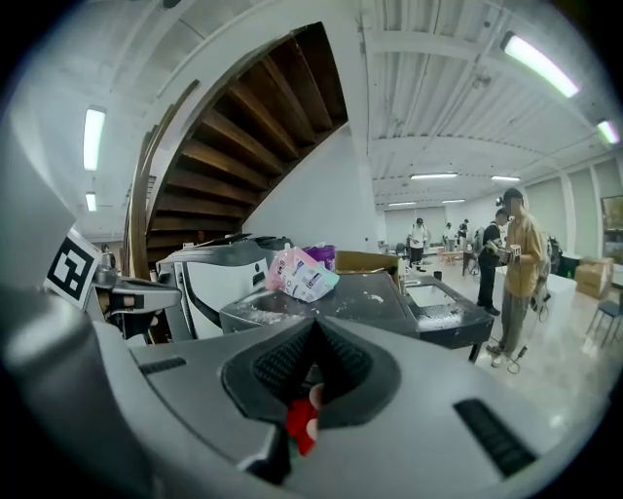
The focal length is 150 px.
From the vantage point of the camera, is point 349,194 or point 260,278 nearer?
point 260,278

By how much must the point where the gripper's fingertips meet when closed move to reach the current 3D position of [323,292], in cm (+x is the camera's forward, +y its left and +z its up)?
(35.8, -3.3, -9.5)

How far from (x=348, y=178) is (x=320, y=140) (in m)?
0.58

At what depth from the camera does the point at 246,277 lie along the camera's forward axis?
2.377ft

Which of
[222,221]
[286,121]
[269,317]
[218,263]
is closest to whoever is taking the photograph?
[269,317]

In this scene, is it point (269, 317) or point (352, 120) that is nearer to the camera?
point (269, 317)

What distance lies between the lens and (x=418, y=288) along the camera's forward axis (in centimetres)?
108.1

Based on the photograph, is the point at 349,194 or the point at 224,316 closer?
the point at 224,316

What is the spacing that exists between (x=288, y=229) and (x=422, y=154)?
9.286 feet

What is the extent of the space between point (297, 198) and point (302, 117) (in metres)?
0.90

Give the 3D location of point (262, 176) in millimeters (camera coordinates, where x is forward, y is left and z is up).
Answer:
(1646, 655, 867)

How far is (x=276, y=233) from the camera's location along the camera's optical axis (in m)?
1.86

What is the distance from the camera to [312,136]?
1477 mm

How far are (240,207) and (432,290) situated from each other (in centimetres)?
237.9

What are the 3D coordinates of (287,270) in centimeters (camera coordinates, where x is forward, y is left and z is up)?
(54.0, 10.5, -8.7)

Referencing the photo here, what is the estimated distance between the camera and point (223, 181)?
1.32 metres

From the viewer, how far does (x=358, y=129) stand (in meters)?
1.45

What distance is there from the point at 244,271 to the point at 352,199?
4.542 ft

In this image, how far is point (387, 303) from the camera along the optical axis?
37.7 cm

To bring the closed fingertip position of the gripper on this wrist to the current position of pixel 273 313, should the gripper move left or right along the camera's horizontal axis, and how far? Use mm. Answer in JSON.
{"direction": "left", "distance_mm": 116}

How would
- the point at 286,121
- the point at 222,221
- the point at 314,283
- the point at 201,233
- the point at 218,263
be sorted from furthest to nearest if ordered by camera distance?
1. the point at 222,221
2. the point at 201,233
3. the point at 286,121
4. the point at 218,263
5. the point at 314,283

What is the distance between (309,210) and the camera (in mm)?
1731

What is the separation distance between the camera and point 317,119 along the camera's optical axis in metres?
1.31

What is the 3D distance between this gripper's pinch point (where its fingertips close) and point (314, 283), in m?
0.37

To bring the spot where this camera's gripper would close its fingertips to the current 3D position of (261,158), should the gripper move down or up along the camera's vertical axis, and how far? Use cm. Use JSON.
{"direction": "up", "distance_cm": 94.2}

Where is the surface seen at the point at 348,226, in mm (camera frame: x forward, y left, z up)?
(1661, -386, 240)

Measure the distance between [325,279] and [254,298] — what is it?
0.916 ft
